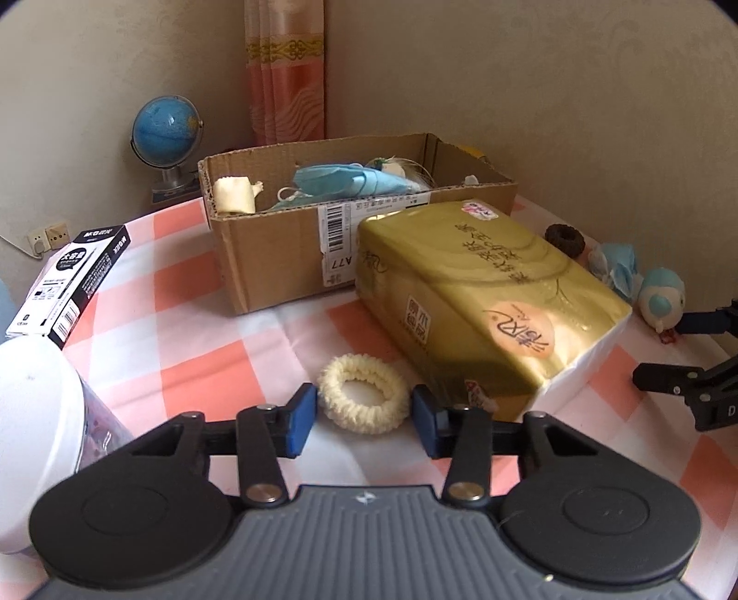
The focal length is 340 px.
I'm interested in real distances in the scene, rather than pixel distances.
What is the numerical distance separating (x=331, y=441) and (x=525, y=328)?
0.10m

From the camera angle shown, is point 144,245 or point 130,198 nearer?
point 144,245

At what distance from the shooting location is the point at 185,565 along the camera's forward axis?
38mm

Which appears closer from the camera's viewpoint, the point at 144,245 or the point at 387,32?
the point at 144,245

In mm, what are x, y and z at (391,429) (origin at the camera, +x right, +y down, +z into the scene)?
(12, 55, 151)

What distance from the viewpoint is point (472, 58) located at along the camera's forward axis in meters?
0.36

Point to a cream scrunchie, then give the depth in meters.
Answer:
(362,398), 0.164 meters

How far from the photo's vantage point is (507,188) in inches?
9.28

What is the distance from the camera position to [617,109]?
23.2cm

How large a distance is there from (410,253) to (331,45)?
74.6 cm

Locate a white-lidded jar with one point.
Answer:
(32, 416)

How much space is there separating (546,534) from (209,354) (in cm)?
19.0

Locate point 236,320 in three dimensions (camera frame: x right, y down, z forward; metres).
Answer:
(-0.082, 0.006, 0.209)

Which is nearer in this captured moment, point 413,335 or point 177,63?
point 413,335

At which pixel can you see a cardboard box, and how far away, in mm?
(277,249), 186 mm

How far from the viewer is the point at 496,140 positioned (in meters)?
0.39

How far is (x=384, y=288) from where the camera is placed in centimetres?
18.4

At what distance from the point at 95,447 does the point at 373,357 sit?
13.7cm

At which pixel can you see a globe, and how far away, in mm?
[166, 134], 716 mm

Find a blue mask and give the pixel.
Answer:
(344,180)

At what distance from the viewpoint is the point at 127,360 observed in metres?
0.18

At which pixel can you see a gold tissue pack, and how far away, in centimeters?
(488, 296), 13.8 centimeters

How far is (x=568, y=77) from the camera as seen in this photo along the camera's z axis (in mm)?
263
